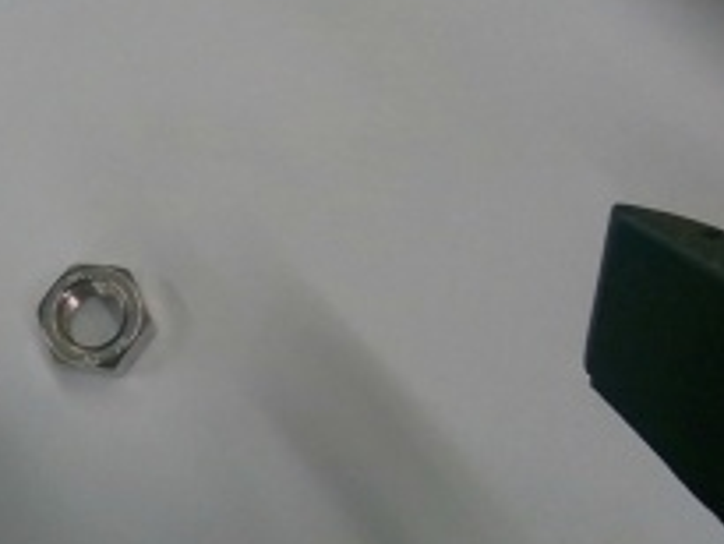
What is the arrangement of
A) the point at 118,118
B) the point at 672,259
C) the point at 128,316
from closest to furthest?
the point at 672,259
the point at 128,316
the point at 118,118

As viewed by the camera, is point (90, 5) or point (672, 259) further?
point (90, 5)

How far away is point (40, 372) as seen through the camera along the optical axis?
0.504 ft

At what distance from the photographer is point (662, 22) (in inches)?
7.69

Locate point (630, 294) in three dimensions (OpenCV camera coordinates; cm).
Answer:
(3.0, 0.2, 9.7)

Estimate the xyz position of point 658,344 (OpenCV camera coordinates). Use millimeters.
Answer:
(32, 8, 94)

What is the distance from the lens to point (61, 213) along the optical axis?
163 millimetres

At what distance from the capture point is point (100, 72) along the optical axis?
0.173 m

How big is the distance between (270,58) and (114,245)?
0.191 feet

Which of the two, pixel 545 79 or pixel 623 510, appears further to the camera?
pixel 545 79

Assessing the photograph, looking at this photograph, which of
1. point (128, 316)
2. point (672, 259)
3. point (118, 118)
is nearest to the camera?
point (672, 259)

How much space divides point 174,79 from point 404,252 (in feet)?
0.219

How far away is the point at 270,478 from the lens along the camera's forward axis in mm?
155

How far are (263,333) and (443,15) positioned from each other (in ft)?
0.293

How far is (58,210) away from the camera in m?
0.163

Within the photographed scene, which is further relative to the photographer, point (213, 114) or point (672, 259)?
point (213, 114)

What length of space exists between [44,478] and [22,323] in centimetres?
3.2

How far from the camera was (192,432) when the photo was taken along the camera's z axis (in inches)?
6.11

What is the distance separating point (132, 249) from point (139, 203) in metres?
0.011

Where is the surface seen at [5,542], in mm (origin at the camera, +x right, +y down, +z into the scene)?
(-70, 53, 144)

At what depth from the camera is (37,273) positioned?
15.9 cm

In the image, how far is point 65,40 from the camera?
17.4 cm

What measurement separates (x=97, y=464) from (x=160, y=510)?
1.6 cm
